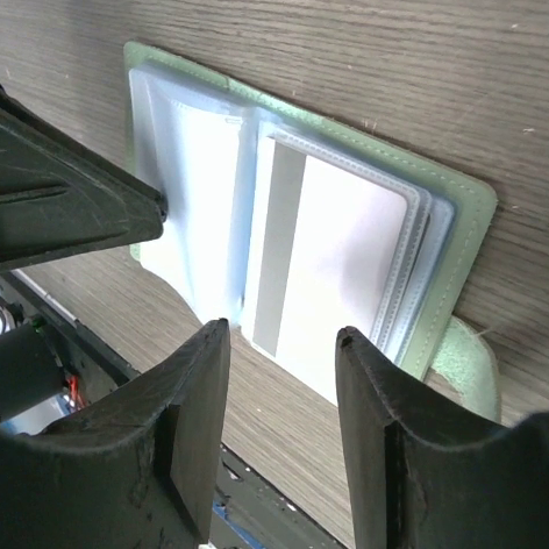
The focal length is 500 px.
- tcp to the pale green cover at pixel (446, 182) along the approach axis, how far
- around 0.024 m
- Find the left/right offset of the pale green cover at pixel (446, 182) relative to the tips of the gripper.
- right 0.045 m
